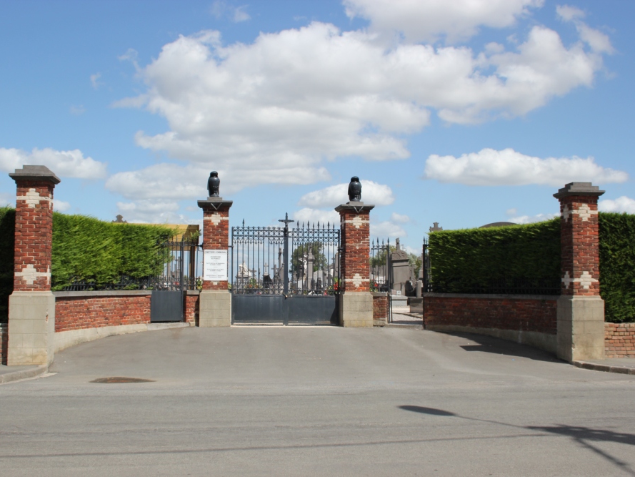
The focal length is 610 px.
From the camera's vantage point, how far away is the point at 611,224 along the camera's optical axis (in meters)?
13.9

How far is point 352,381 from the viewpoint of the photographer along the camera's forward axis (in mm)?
10962

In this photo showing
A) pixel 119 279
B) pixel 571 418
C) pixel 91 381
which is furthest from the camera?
pixel 119 279

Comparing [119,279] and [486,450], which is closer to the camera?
[486,450]

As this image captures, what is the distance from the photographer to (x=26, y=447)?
6.20 metres

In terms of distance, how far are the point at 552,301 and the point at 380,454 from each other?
382 inches

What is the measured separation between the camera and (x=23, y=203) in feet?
40.0

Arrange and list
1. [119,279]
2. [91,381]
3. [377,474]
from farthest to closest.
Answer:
[119,279]
[91,381]
[377,474]

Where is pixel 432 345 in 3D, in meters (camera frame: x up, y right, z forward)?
(-2.63, 2.82, 15.05)

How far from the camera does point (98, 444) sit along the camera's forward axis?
20.7 feet

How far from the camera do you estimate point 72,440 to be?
645 cm

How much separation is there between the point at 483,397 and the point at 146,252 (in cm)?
1070

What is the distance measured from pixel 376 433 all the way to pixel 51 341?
815 centimetres

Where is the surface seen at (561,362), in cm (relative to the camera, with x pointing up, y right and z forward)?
(-274, 536, 1353)

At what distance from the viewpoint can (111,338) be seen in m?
15.2

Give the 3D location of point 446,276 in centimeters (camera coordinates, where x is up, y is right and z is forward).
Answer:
(-106, 358, 1710)

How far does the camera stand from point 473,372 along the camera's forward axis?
1218 centimetres

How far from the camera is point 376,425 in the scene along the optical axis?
723cm

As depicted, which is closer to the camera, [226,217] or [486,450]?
[486,450]

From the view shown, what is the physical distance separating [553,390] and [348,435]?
15.9ft

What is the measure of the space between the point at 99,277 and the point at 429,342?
8455 millimetres

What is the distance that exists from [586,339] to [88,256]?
1165cm

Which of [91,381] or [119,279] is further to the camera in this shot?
[119,279]
